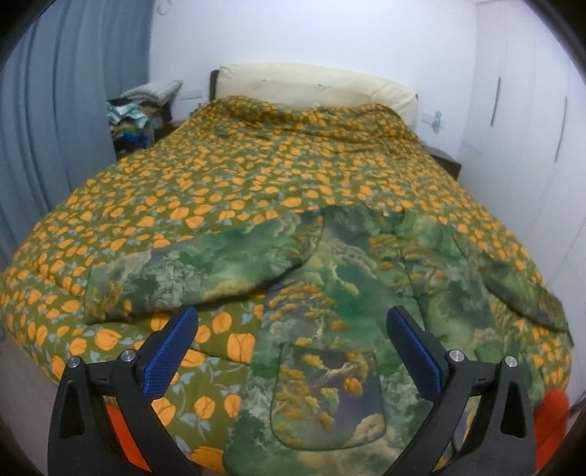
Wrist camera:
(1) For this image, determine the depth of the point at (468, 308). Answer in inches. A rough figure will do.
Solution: It's about 13 inches away.
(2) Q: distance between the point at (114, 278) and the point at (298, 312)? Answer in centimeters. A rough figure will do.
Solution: About 35 centimeters, straight-line.
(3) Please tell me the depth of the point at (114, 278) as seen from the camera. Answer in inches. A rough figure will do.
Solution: I'd estimate 13 inches.
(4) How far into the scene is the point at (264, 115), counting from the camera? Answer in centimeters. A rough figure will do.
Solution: 126 centimeters from the camera.
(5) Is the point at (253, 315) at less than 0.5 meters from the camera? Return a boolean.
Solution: true
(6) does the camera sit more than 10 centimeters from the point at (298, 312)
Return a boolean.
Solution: true
